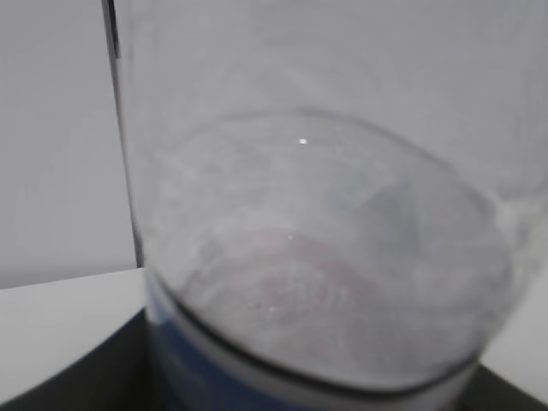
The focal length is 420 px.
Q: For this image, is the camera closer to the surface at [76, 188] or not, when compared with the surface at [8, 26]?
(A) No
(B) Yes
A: A
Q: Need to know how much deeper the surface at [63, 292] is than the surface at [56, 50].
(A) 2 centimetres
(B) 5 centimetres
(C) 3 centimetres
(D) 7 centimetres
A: B
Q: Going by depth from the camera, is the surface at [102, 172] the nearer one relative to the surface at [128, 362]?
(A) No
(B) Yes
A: A
